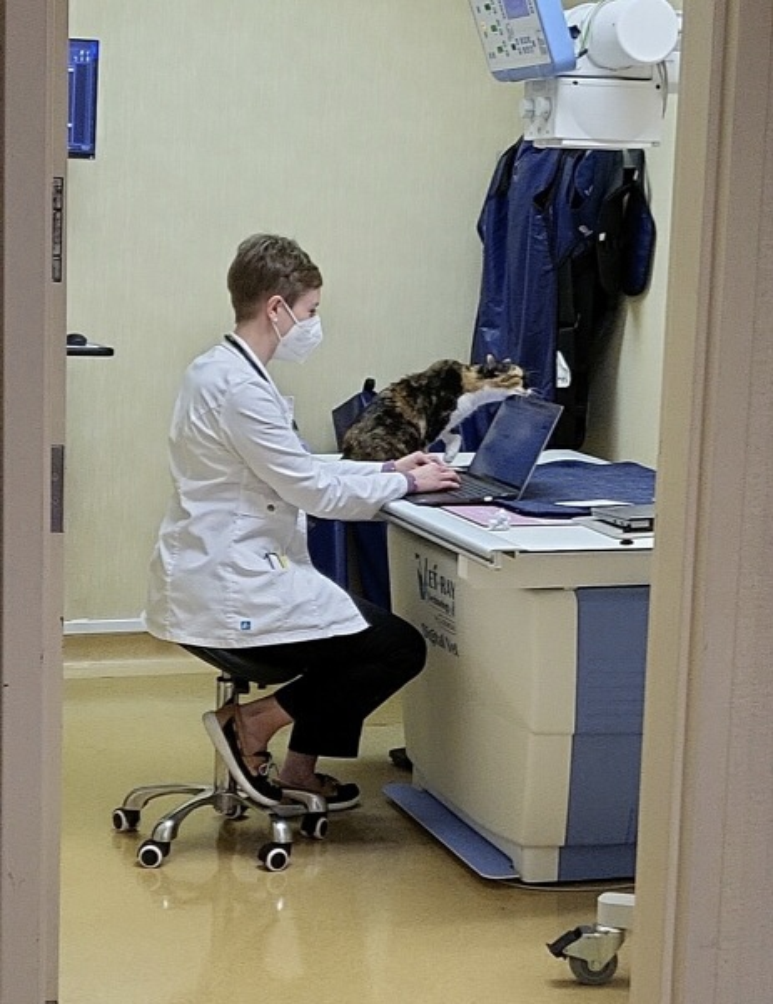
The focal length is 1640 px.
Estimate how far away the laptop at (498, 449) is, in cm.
359.6
